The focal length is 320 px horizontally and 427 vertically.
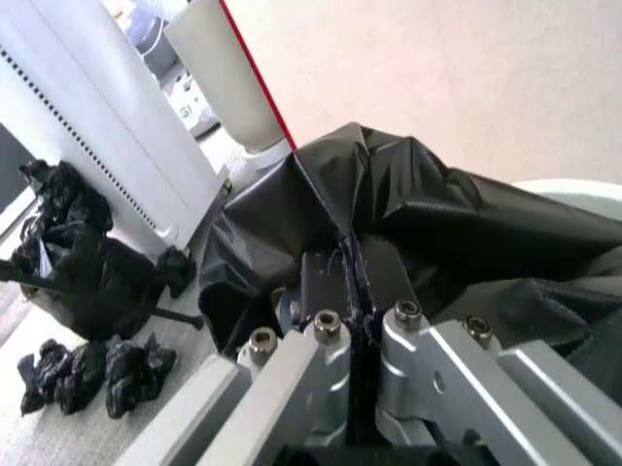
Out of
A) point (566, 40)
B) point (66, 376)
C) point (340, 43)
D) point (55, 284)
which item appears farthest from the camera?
point (66, 376)

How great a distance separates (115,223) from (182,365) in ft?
1.934

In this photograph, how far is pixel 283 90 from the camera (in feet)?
2.069

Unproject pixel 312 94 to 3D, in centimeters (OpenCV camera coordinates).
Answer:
(0.8, -20.1, 60.3)

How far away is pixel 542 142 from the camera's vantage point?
0.453 metres

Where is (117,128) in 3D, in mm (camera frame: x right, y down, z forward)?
(-593, -248, 975)

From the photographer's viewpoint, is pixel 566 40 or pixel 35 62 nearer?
pixel 566 40

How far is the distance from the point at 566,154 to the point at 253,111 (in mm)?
798

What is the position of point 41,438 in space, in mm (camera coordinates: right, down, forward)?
(-901, 514, 1061)

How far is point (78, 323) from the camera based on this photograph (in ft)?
3.368

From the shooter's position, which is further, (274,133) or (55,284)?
(274,133)

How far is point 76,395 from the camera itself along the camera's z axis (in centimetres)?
99.1

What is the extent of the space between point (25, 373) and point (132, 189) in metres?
0.659

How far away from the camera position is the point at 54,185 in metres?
1.013

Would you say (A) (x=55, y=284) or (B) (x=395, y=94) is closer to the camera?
(B) (x=395, y=94)

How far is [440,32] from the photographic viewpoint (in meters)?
0.435

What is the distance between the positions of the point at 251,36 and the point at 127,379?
712 millimetres

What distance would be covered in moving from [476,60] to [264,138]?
73.3 cm

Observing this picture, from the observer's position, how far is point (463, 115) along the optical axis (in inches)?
19.20

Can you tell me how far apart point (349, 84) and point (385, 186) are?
0.447 meters

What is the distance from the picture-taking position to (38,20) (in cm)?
83.7

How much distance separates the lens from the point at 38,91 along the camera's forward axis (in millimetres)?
850

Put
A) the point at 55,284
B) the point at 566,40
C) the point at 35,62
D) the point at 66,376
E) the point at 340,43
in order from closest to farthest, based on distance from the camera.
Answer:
the point at 566,40 < the point at 340,43 < the point at 55,284 < the point at 35,62 < the point at 66,376
